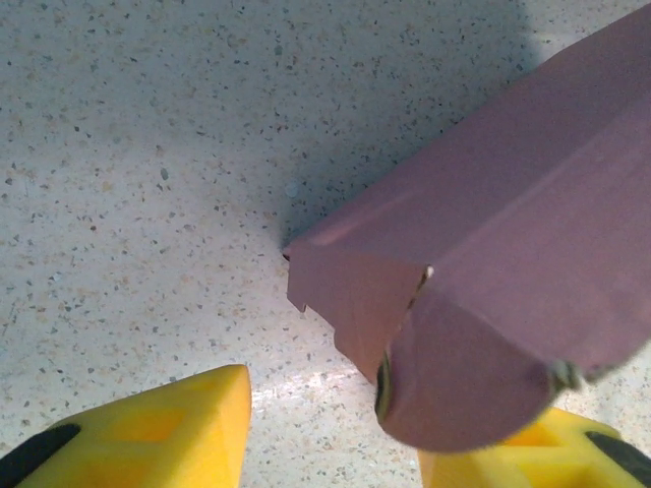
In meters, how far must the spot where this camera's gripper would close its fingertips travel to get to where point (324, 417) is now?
0.16

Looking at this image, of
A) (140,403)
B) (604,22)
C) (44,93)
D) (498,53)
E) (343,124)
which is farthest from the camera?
(604,22)

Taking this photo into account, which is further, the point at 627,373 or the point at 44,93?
the point at 627,373

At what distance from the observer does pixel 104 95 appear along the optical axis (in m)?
0.18

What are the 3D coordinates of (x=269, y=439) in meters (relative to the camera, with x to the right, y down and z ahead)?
(-0.032, 0.112, 0.224)

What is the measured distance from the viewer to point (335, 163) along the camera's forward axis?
0.716ft

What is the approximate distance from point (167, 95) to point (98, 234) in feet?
0.24

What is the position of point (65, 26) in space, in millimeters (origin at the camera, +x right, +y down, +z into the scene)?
(-115, -96, 173)

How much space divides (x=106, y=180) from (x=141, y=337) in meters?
0.08

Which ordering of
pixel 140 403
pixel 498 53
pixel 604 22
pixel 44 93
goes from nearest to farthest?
pixel 140 403
pixel 44 93
pixel 498 53
pixel 604 22

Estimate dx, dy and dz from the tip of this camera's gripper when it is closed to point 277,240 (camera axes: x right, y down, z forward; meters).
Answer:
(-0.027, -0.036, 0.120)

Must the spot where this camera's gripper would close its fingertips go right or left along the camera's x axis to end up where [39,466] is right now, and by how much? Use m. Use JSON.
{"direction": "left", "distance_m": 0.041}

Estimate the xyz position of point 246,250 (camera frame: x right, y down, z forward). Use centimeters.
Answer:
(-4.1, 0.4, 20.9)

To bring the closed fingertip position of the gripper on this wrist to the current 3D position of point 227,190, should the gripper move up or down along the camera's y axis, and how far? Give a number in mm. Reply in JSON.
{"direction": "up", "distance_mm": 61}

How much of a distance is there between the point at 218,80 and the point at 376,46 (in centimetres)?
8.9

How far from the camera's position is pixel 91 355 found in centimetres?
19.1

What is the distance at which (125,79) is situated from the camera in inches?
7.18

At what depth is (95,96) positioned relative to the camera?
7.06 inches

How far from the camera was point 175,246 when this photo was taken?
0.20 metres

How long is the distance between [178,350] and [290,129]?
12.9cm

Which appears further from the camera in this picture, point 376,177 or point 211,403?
point 376,177

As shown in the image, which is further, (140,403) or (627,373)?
(627,373)

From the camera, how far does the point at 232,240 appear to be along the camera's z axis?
0.675 feet

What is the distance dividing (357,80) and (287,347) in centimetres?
15.2

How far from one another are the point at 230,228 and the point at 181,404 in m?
0.14

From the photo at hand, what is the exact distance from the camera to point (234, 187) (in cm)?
20.3

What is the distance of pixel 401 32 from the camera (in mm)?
221
